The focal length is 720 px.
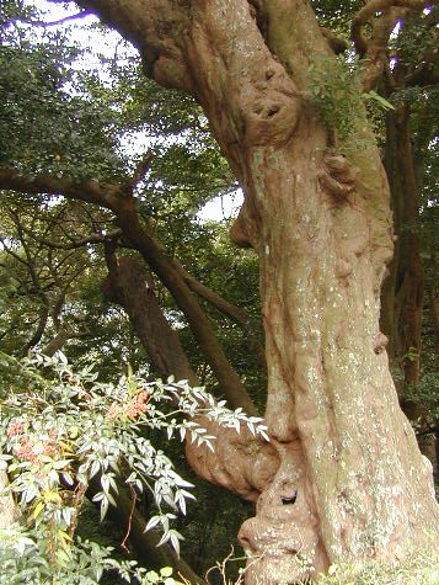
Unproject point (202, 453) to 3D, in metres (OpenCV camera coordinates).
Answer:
(-0.15, 1.40, 6.28)

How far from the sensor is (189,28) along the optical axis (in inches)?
258

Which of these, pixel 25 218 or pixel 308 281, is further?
pixel 25 218

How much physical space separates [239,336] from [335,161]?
16.4ft

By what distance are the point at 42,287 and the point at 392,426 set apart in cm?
574

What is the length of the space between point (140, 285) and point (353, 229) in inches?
130

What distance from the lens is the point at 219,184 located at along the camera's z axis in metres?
10.3

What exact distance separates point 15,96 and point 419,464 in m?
4.49

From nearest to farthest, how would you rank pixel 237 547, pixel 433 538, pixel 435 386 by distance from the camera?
pixel 433 538, pixel 435 386, pixel 237 547

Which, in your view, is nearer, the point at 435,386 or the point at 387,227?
the point at 387,227

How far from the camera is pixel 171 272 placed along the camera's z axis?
8.39m

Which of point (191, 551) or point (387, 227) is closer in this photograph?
point (387, 227)

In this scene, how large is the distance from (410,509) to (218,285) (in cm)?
618

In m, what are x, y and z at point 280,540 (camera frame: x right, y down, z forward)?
(0.44, 1.75, 5.15)

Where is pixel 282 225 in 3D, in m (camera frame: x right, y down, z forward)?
(0.52, -0.55, 5.94)

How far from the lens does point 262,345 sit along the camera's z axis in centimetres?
930

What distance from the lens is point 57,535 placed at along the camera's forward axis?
9.30 feet

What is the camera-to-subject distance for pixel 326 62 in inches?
217

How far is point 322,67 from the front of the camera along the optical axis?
5523mm

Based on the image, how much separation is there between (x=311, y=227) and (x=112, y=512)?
508 centimetres

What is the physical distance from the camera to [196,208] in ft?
33.7

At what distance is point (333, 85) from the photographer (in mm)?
5415

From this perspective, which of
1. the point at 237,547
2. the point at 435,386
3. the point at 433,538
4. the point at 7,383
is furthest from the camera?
the point at 237,547
